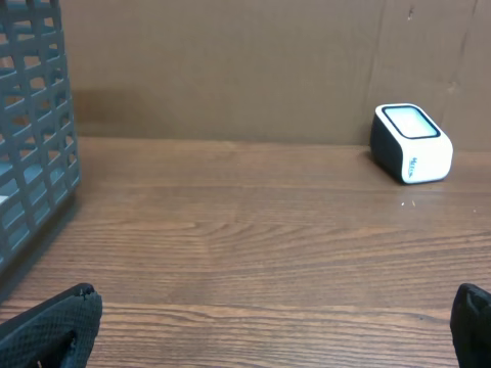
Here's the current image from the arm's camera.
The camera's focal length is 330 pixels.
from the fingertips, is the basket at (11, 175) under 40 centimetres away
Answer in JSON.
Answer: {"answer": true}
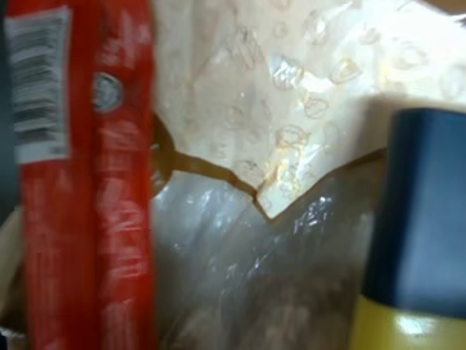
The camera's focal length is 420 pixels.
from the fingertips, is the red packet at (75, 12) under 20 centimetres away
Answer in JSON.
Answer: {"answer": true}
